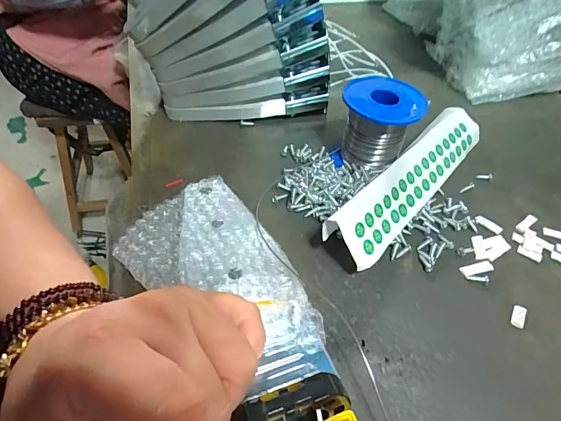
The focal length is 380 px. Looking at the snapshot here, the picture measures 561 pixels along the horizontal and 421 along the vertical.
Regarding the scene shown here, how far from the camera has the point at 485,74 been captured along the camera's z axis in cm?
42.2

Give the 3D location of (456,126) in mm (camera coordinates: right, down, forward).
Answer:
(163, -78, 347)

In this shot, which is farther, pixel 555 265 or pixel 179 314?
pixel 555 265

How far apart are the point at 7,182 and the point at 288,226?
20.1 centimetres

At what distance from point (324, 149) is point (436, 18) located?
1.035 ft

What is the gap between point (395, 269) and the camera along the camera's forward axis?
259mm

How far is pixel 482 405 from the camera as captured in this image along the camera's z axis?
202 millimetres

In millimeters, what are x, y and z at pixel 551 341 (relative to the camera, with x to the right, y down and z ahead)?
(165, 79, 229)

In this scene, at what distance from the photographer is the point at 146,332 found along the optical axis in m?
0.136

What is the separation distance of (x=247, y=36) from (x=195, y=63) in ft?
0.171

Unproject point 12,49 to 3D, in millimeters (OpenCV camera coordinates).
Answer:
(-535, -321, 749)

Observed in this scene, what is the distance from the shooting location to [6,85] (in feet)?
5.885

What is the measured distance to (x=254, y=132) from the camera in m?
0.362

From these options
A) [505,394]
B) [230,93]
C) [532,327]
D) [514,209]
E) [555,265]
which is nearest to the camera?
[505,394]

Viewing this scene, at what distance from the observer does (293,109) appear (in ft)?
1.216

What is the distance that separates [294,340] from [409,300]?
96 millimetres

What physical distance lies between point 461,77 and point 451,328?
0.335 meters

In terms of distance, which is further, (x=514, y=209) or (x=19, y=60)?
(x=19, y=60)

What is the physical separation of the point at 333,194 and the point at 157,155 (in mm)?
158

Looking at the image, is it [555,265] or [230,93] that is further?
[230,93]

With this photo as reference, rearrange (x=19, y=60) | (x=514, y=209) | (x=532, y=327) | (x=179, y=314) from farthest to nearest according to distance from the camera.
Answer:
(x=19, y=60), (x=514, y=209), (x=532, y=327), (x=179, y=314)

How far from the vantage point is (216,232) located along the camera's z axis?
0.811ft

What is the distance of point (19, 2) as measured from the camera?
68.0 cm
